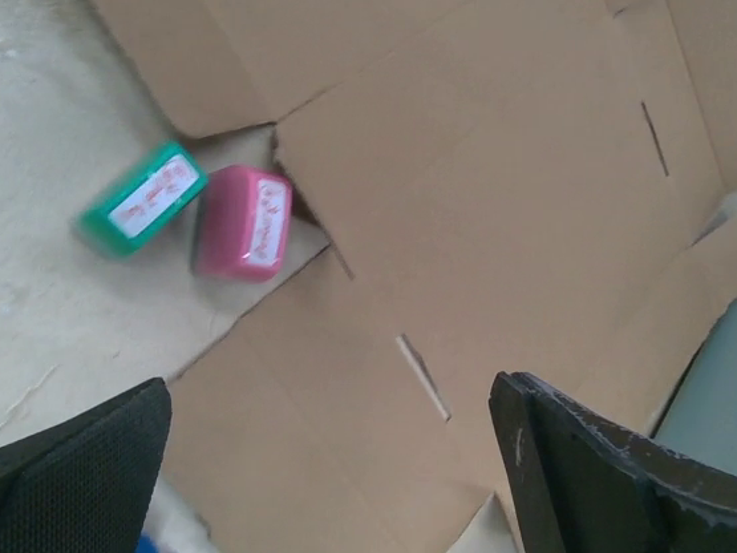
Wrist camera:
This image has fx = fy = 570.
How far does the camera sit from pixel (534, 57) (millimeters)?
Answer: 342 millimeters
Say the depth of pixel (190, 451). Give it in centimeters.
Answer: 23.6 centimeters
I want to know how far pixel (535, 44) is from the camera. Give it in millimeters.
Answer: 342 millimeters
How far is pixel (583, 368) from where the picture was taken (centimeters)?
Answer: 37.5 centimeters
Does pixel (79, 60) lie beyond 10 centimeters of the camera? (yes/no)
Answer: yes
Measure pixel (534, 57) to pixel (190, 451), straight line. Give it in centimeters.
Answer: 28.7 centimeters
